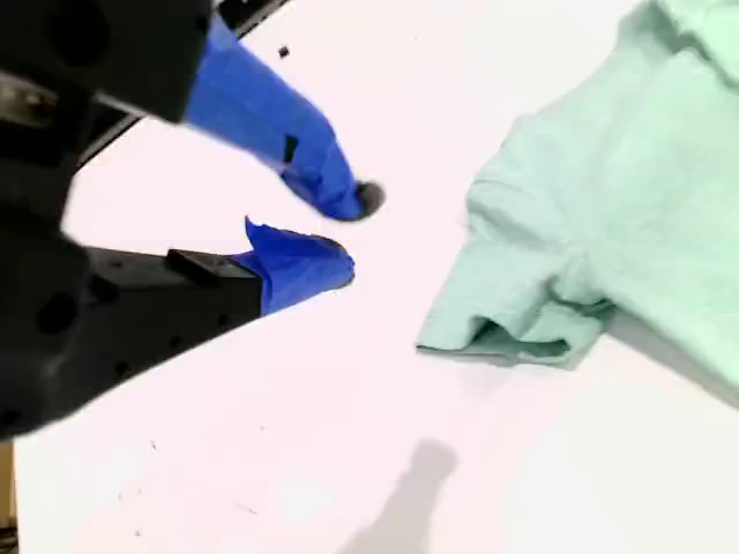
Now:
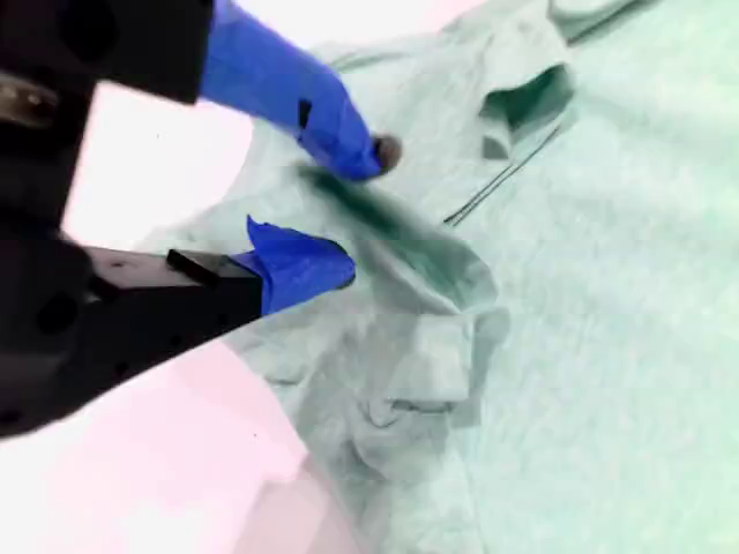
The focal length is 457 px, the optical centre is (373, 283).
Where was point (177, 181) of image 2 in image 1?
[413, 90]
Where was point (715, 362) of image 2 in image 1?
out of view
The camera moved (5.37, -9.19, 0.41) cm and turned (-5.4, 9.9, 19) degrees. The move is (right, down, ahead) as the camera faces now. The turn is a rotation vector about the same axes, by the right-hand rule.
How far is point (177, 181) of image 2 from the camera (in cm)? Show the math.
Same point in image 1: (413, 90)
Lens distortion: small
With the camera's turn undone = (413, 90) rotated by (5.4, -9.9, -19) degrees = (259, 46)
Parallax in y = 46 − 181 = -135 px
Pixels from centre = 46 − 283 = -237 px
Depth = (focal length × move down − pixels from centre × move ahead) ÷ parallax = (457 × (-9.19) − (-237) × 0.41) ÷ (-135) = (-4199.83 − (-97.17)) ÷ (-135) = -4102.66 ÷ (-135) = 30.4 cm
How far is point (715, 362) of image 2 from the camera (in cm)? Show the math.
Same point in image 1: out of view, so can't triangulate
Depth ≈ 10.8 cm
